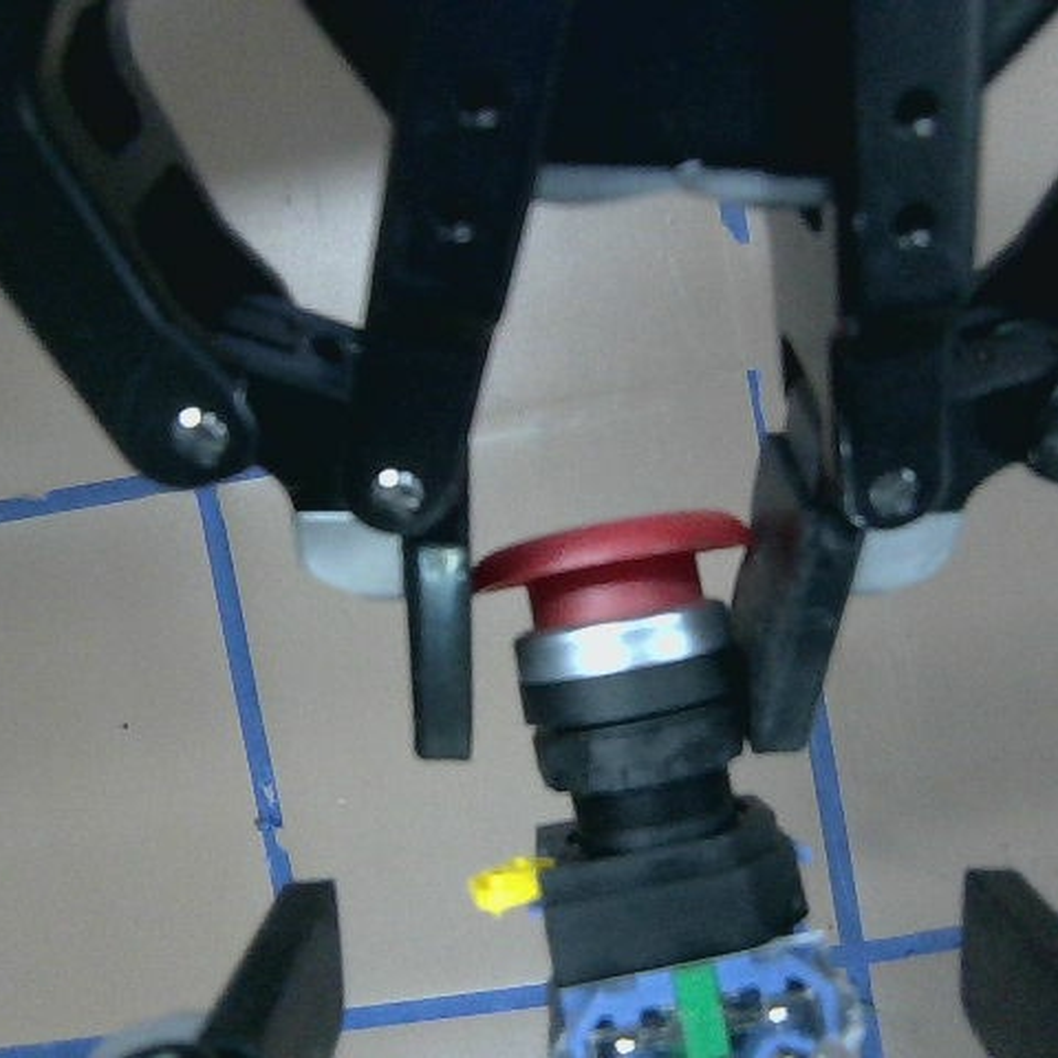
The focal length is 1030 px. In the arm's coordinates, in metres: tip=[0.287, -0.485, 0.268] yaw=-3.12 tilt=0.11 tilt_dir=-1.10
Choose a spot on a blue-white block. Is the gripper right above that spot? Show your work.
Blue-white block: at (708, 1019)
Spot straight below the gripper: (644, 898)
Offset right in the picture ≈ 0.007 m
Offset up in the picture ≈ -0.001 m
Picture right, in the arm's axes = (cos(yaw), sin(yaw)) = (cos(-3.12), sin(-3.12)) = (-1.000, -0.022)
Picture up, in the arm's axes = (-sin(yaw), cos(yaw)) = (0.022, -1.000)
Move = offset right × picture right + offset up × picture up = 0.007 × (-1.000, -0.022) + (-0.001) × (0.022, -1.000) = (-0.007, 0.001) m
New position = tip + move = (0.287, -0.485) + (-0.007, 0.001) = (0.280, -0.484) m
Length of the move = √((-0.007)² + 0.001²) = 0.007 m
Lined up (within 0.02 m)? 0.007 < 0.02, so yes
